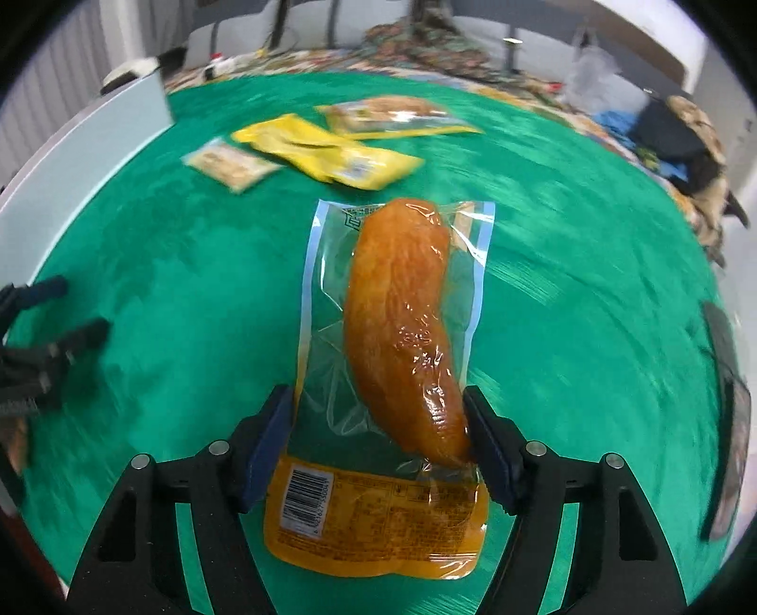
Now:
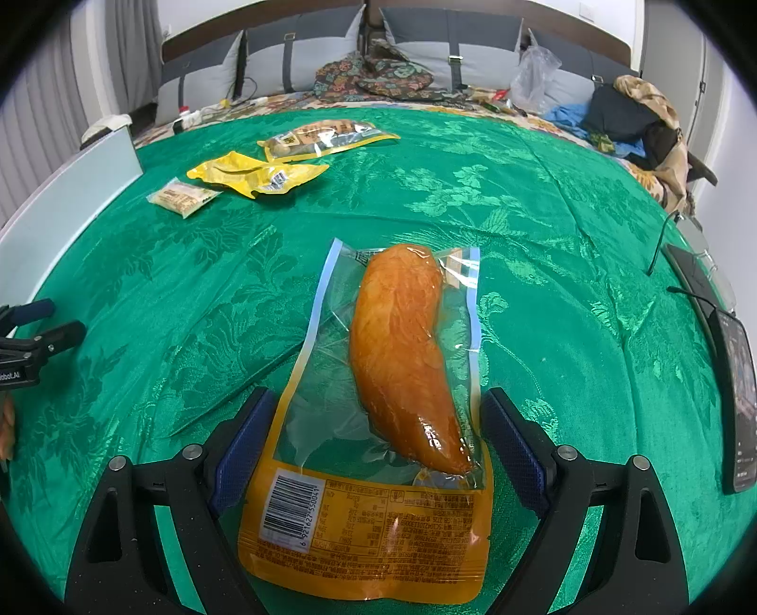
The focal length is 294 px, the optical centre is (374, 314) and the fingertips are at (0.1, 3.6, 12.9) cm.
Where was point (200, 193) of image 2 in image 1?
[253, 163]
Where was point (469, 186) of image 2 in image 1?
[548, 207]
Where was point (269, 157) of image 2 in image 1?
[336, 129]
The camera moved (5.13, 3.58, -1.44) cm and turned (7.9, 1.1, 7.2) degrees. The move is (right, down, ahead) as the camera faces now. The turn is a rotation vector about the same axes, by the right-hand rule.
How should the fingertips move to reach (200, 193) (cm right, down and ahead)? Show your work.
In image 1: (253, 163)
Lens distortion: too large to triangulate
Depth by eye ≈ 22.4 cm
Right of the camera ≈ -16.4 cm
Down from the camera ≈ -11.4 cm
From the fingertips = (right, down, depth) − fingertips = (-16.4, -11.4, 22.4) − (0.1, 3.6, 12.9) = (-16.5, -15.0, 9.5) cm
Between the fingers? no
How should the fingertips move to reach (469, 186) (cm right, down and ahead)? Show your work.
In image 1: (548, 207)
Lens distortion: too large to triangulate
Depth by eye ≈ 23.0 cm
Right of the camera ≈ 8.3 cm
Down from the camera ≈ -11.2 cm
From the fingertips = (right, down, depth) − fingertips = (8.3, -11.2, 23.0) − (0.1, 3.6, 12.9) = (8.2, -14.8, 10.1) cm
Between the fingers? no
